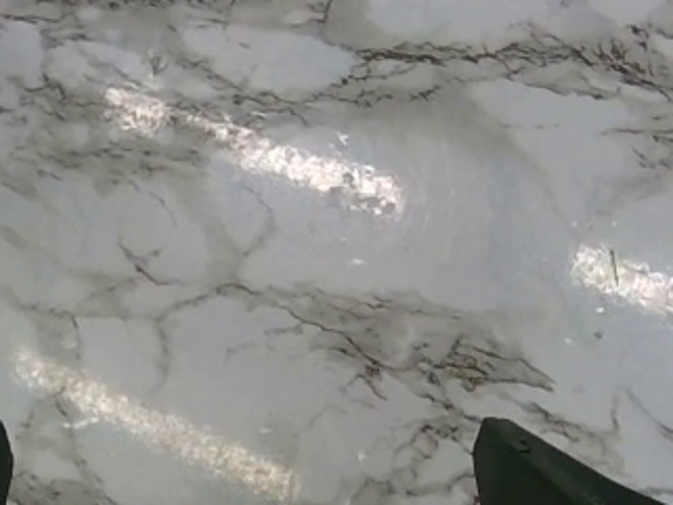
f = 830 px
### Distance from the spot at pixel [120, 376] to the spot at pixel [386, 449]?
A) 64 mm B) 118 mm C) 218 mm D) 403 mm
B

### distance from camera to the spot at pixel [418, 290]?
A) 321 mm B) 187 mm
A

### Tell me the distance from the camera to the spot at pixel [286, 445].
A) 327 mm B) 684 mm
A

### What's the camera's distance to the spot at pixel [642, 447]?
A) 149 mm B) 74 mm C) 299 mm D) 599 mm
C

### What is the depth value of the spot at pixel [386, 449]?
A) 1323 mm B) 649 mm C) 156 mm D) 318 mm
D

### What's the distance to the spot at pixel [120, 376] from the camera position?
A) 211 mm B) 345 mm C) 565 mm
B

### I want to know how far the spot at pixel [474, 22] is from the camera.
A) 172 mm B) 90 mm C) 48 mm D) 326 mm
D

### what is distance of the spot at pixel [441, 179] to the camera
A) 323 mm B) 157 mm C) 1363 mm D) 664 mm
A

